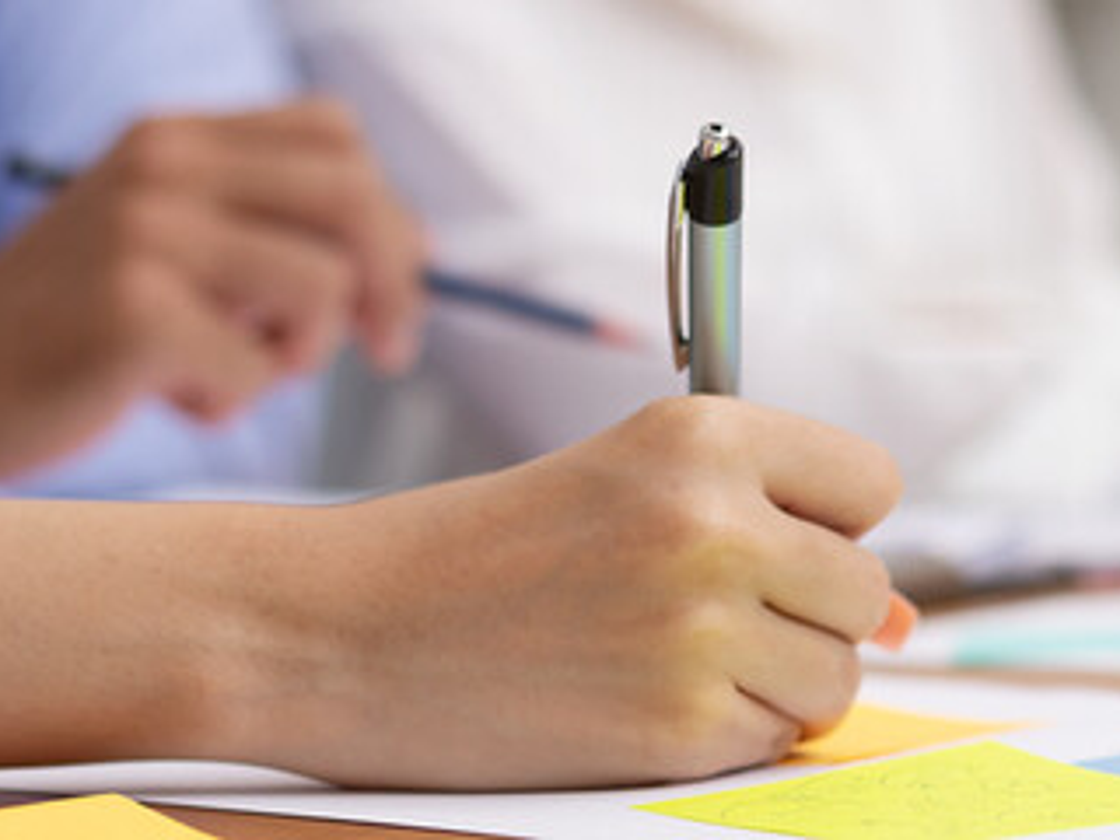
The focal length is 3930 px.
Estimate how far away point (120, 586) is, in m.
0.661
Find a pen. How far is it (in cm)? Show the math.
Position in the image: (428, 274)
Edges: (8, 162), (638, 337)
Size in the image = √((638 − 8)² + (337 − 162)²) = 654 px
Actual size ≈ 17.6 cm
Distance = focal length × actual size ÷ size in the image = 3930 × 17.6 ÷ 654 = 105.8 cm
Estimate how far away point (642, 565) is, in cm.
65.6
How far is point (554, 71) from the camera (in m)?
1.315
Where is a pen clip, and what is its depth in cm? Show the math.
Position in the image: (677, 271)
Edges: (677, 369), (684, 159)
Size in the image = √((684 − 677)² + (369 − 159)²) = 210 px
Actual size ≈ 3.6 cm
Distance = focal length × actual size ÷ size in the image = 3930 × 3.6 ÷ 210 = 67.4 cm
